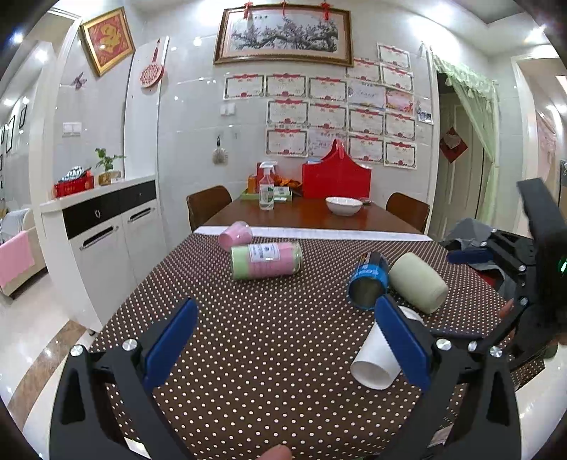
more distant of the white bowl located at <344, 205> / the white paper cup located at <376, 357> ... the white bowl
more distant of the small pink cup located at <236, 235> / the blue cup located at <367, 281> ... the small pink cup
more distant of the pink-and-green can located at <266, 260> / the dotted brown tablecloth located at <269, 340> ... the pink-and-green can
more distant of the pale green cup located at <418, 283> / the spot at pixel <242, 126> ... the spot at pixel <242, 126>
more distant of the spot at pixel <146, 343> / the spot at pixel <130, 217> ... the spot at pixel <130, 217>
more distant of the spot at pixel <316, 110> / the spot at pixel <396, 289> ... the spot at pixel <316, 110>
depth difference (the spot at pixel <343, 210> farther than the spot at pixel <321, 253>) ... 349 mm
